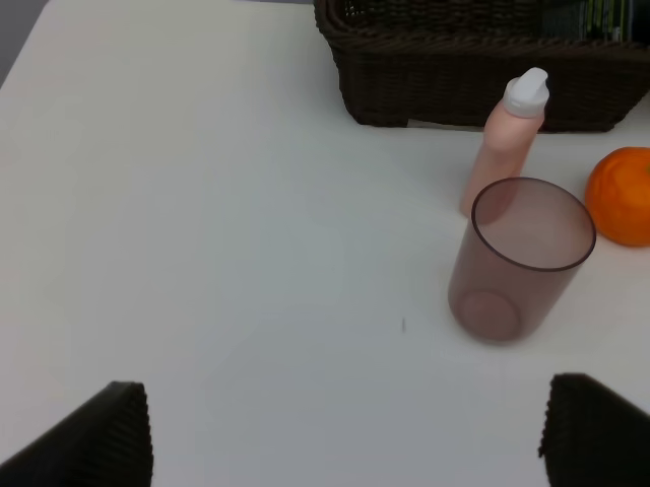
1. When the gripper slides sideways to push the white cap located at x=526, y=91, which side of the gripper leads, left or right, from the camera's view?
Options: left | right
right
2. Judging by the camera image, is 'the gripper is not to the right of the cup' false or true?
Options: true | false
true
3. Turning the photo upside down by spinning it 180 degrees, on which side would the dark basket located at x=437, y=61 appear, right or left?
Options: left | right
left
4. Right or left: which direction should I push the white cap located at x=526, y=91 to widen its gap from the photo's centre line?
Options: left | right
right
